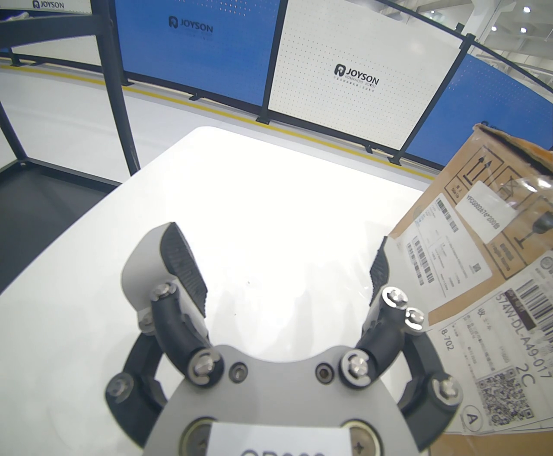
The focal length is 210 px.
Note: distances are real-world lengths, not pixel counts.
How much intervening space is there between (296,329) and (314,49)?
2197mm

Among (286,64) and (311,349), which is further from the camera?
(286,64)

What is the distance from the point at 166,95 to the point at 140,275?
100.66 inches

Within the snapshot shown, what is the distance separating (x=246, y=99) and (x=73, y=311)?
7.543 ft

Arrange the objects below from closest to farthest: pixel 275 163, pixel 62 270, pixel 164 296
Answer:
pixel 164 296
pixel 62 270
pixel 275 163

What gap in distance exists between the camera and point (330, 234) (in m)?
0.271

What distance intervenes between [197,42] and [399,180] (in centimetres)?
223.0

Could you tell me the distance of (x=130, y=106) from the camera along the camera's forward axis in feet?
5.467

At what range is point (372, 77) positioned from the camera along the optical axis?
1747 mm

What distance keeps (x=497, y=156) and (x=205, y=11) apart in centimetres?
238.5

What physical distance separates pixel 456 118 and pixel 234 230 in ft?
8.350

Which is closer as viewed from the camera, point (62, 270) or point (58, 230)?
point (62, 270)

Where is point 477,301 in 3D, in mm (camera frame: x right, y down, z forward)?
(137, 52, 137)

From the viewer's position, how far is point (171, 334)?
70 millimetres

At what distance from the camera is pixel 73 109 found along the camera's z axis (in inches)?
56.29

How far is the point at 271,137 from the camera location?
191.2 centimetres

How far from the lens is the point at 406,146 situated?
6.879 ft

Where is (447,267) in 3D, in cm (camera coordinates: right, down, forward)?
(14.0, 3.4, 17.1)

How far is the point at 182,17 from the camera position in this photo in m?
1.615

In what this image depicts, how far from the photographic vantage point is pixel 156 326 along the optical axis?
0.072m

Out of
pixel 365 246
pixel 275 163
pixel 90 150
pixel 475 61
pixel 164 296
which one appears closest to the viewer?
pixel 164 296

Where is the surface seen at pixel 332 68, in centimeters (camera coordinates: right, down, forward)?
(42.9, -139.4, 175.1)

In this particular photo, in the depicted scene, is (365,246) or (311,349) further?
(365,246)
